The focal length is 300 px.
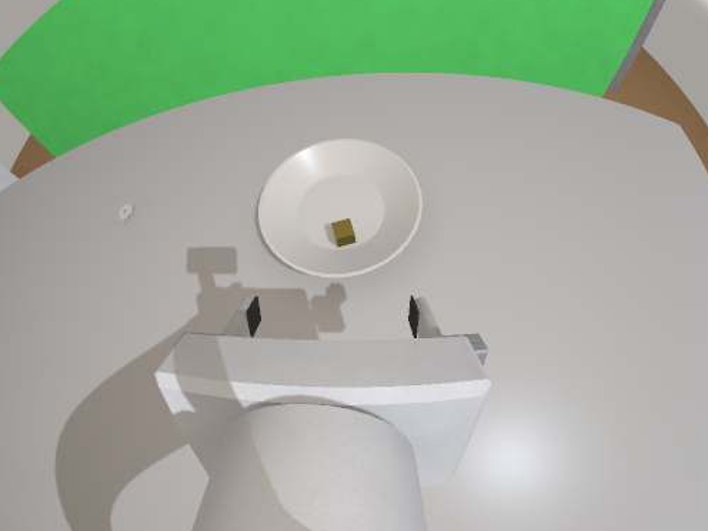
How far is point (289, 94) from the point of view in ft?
1.214

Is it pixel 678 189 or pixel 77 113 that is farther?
pixel 77 113

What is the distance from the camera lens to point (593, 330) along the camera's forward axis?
0.233 meters

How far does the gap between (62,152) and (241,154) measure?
39.88 inches

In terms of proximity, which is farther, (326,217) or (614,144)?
(614,144)

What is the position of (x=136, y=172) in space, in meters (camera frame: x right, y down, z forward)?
(-0.314, -0.135, 0.345)

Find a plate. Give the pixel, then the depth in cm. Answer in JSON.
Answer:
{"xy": [339, 194], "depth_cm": 29.7}

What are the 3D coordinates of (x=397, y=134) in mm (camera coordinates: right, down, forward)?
(51, -152, 328)

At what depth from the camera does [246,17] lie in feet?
1.522

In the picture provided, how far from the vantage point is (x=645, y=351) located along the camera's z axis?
0.706 ft

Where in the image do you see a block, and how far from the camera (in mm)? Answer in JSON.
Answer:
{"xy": [343, 231], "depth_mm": 262}

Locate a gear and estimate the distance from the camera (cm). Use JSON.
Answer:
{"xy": [126, 213], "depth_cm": 30.9}

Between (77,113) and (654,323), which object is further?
(77,113)

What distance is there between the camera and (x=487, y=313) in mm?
249

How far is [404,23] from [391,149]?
0.441 meters

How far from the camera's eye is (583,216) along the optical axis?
0.911 feet

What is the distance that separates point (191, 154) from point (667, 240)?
662 millimetres

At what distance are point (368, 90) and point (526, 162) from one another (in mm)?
223

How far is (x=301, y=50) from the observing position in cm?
56.6

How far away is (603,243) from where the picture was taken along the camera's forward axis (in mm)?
264
